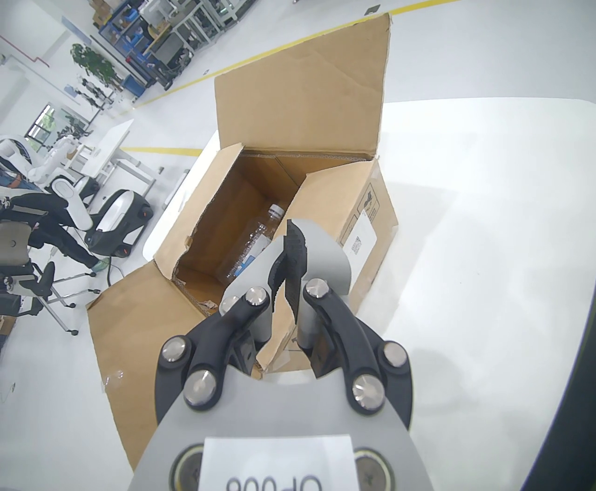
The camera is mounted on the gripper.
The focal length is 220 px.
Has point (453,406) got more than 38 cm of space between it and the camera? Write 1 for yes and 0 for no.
0
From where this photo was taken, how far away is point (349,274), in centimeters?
About 9.7 cm.
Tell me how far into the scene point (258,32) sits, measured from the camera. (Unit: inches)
About 118.5 in.
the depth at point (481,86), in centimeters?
About 98.3 cm.
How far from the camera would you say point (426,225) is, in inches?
About 12.6 in.
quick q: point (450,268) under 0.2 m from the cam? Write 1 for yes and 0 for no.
0
